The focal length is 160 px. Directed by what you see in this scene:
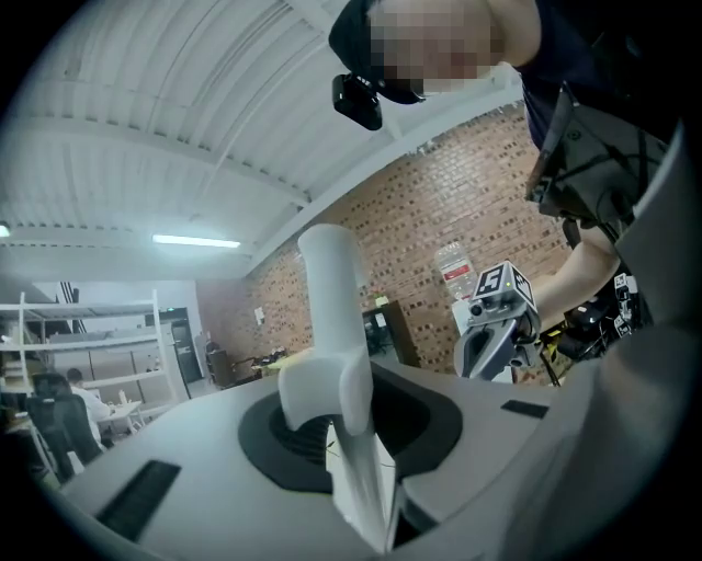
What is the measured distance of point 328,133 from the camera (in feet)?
4.936

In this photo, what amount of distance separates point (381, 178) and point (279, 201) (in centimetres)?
151.5

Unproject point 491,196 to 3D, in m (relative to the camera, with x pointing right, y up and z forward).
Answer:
(1.362, 0.733, 1.162)

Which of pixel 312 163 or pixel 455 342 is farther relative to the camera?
pixel 312 163

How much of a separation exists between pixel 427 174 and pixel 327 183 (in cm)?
131.0

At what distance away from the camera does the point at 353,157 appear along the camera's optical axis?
1913mm

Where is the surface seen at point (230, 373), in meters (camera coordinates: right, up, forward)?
(-2.908, -2.495, 3.352)

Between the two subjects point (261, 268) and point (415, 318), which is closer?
point (415, 318)

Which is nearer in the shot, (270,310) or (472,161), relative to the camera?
(472,161)

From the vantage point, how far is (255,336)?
315.9cm

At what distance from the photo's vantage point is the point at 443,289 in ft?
4.706

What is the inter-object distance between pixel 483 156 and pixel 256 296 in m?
4.043

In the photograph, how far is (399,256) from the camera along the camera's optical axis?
1.653 metres

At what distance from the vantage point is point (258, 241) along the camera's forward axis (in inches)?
119.17

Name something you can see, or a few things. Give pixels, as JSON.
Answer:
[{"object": "dustpan", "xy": [335, 351]}]

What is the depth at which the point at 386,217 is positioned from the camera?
1.721 m

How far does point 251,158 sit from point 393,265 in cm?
195.5

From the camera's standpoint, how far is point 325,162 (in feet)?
6.272
